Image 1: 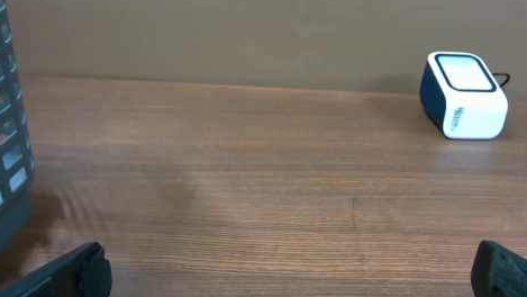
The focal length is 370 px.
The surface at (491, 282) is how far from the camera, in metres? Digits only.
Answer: 0.084
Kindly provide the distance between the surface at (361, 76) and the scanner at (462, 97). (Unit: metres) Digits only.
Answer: 0.188
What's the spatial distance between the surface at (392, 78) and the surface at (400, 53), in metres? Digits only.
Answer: 0.044
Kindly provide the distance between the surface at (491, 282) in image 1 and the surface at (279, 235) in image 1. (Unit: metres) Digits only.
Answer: 0.256
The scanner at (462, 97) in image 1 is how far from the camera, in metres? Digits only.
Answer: 0.456
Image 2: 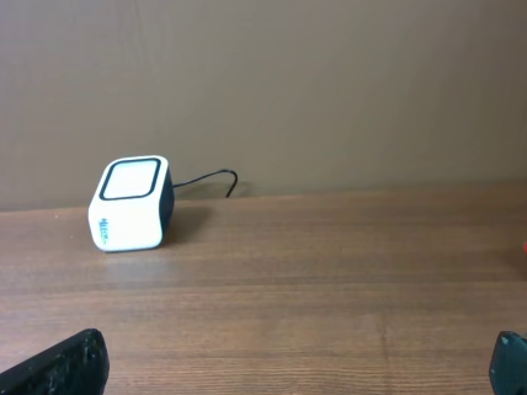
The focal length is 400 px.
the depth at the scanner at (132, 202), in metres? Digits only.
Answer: 0.513
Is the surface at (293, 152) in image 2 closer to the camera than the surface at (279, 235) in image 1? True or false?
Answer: false
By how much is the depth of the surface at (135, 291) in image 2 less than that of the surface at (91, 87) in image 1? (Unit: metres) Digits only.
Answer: 0.143
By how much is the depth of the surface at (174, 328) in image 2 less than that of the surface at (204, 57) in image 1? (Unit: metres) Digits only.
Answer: 0.224
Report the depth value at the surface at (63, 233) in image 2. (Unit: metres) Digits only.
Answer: 0.593
